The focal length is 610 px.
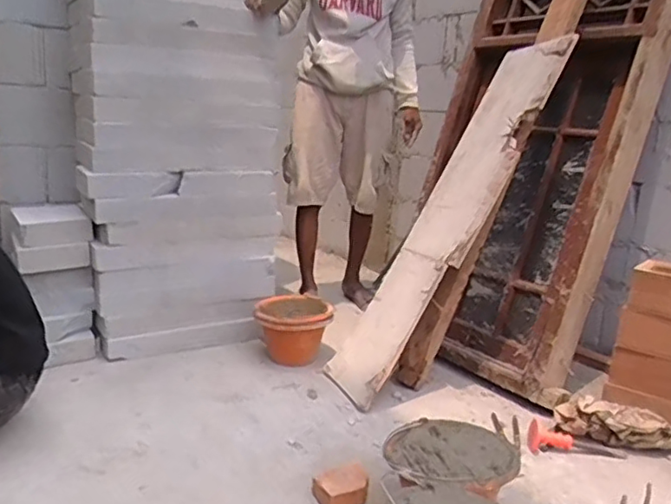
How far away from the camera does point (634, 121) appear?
1.786 m

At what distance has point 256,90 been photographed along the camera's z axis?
207.9 centimetres

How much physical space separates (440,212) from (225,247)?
72.6 centimetres

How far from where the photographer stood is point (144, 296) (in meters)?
1.940

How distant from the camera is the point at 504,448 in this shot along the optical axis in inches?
47.46

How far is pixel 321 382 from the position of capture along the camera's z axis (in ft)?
6.079

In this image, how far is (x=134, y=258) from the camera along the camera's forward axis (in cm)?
189.1

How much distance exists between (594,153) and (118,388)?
1559 millimetres

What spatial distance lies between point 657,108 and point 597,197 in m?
0.387

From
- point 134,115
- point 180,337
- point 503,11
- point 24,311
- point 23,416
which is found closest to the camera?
point 24,311

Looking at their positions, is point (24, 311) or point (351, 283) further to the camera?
point (351, 283)

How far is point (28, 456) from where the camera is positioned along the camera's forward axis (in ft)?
4.656

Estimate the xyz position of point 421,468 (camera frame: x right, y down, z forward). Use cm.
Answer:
(15.8, 39.6, 111.9)

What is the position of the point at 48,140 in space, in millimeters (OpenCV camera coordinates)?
(-986, -385, 2106)

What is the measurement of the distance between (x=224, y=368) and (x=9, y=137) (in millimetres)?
1051

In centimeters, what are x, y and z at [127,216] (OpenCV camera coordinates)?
(-63.2, -10.8, 186.2)

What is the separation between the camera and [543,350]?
176.3 cm

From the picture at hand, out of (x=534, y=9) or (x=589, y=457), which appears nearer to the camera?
(x=589, y=457)

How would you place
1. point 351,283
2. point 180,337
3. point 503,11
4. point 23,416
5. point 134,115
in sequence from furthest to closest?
point 351,283 > point 503,11 > point 180,337 > point 134,115 > point 23,416

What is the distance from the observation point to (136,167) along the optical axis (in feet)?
6.106

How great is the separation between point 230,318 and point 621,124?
1.353 m

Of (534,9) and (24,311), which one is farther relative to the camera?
(534,9)

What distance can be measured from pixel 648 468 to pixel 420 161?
64.21 inches
